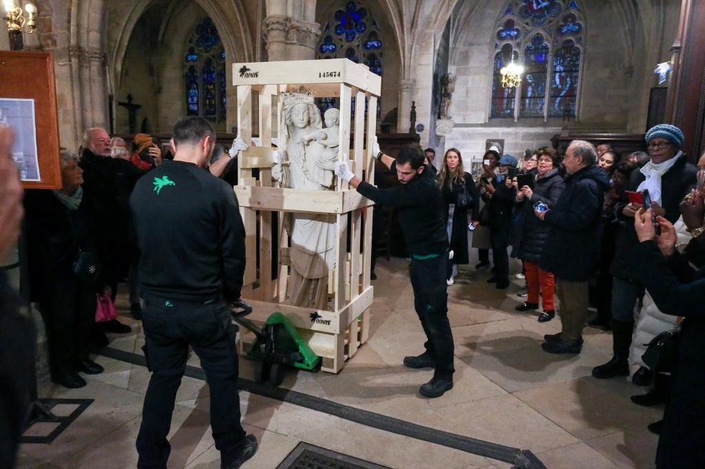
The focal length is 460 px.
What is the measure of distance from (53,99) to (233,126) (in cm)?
1271

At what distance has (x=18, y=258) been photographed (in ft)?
9.67

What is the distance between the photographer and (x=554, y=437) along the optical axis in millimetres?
2924

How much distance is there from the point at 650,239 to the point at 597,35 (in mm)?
15869

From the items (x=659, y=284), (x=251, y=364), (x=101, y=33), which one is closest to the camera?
(x=659, y=284)

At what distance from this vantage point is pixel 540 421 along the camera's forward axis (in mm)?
3104

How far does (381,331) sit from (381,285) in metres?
1.62

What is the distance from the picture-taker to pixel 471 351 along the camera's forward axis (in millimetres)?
4234

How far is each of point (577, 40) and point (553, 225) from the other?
47.0 ft

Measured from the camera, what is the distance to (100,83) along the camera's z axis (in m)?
11.1

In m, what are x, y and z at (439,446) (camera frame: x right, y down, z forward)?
(0.53, 1.29, 2.78)

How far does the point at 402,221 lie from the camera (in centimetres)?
335

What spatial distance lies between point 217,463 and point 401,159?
2237 mm

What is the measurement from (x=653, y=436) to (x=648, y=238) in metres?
1.60

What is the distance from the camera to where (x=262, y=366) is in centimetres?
349

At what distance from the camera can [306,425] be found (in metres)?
2.98

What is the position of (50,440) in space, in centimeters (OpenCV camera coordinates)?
(-181, 124, 275)

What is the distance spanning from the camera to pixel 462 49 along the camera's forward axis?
16.4 meters

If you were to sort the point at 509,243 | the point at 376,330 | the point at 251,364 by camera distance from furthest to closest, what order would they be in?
the point at 509,243, the point at 376,330, the point at 251,364

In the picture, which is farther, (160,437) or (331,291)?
(331,291)

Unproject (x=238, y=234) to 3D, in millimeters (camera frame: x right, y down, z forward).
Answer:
(-583, -2, 2346)

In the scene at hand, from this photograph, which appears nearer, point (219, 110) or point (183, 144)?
point (183, 144)

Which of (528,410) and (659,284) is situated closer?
(659,284)
